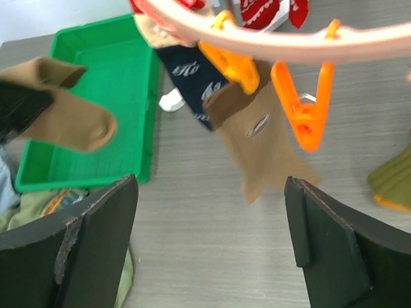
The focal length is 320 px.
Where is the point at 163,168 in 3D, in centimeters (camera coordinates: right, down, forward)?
(-7.6, 2.5, 57.3)

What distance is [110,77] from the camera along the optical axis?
2.277 ft

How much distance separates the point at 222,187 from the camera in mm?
526

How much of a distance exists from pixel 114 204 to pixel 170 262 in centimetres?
41.5

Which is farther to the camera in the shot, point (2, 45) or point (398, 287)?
point (2, 45)

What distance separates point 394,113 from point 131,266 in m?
0.480

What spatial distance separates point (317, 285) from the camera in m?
0.110

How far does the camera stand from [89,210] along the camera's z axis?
0.101 metres

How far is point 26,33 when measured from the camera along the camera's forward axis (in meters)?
0.824

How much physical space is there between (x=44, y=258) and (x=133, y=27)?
27.19 inches

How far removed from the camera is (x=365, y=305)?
0.074 meters

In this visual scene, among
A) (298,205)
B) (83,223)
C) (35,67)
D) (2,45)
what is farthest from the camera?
(2,45)

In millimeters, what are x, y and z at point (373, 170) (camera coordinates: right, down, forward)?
(252, 24, 467)

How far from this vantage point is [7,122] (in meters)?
0.341

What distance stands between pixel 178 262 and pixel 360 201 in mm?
290

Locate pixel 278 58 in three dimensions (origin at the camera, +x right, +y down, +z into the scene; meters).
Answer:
(0.034, -0.045, 0.148)

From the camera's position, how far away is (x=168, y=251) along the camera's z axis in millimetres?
513

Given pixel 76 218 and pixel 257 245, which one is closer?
pixel 76 218

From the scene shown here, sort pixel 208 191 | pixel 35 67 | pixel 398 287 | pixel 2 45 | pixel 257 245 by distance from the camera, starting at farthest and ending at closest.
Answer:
pixel 2 45, pixel 208 191, pixel 257 245, pixel 35 67, pixel 398 287

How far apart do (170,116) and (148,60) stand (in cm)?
11.2

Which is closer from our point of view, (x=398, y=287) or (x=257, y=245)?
(x=398, y=287)

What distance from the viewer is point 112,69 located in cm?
70.1

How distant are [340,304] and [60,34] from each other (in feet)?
2.549
